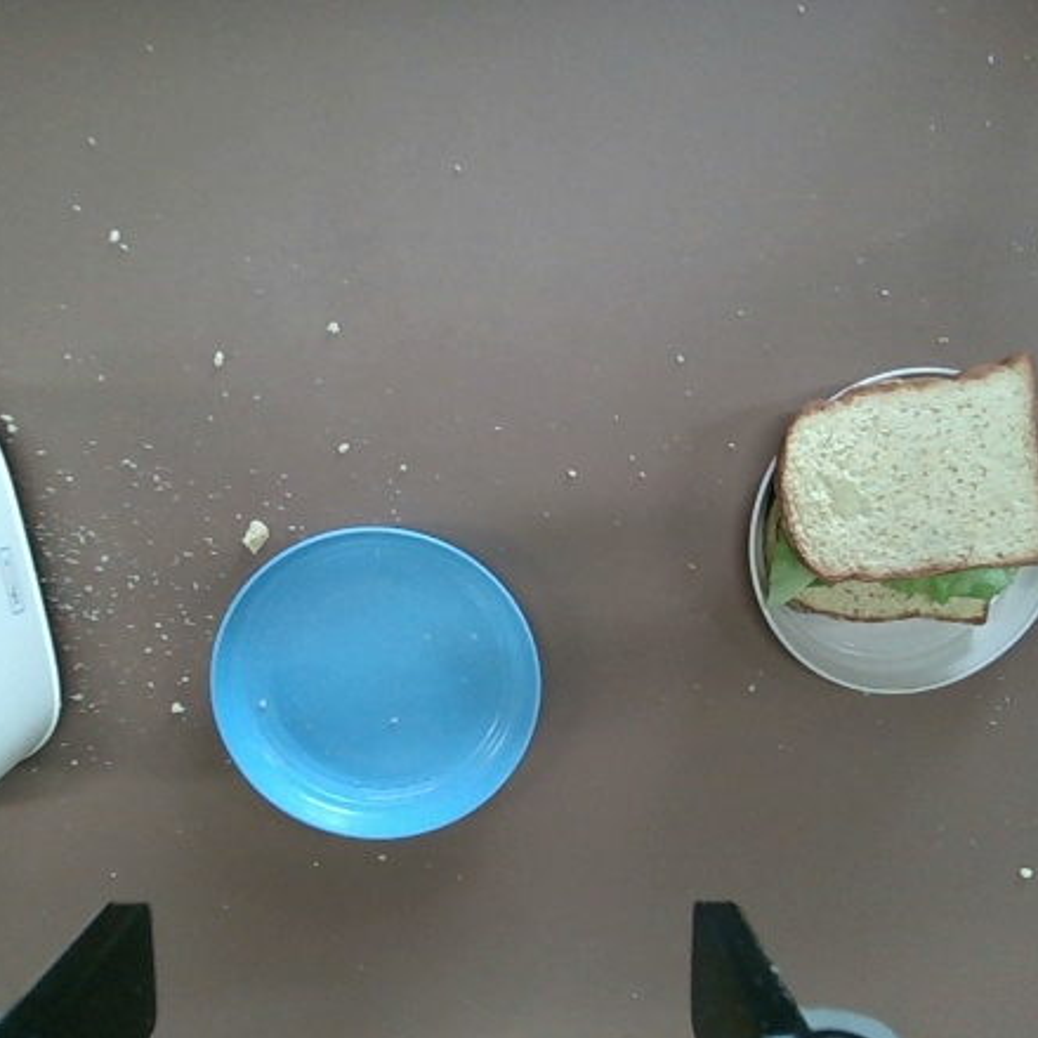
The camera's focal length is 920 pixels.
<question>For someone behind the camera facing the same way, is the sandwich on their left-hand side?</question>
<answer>no</answer>
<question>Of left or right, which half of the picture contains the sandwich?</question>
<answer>right</answer>
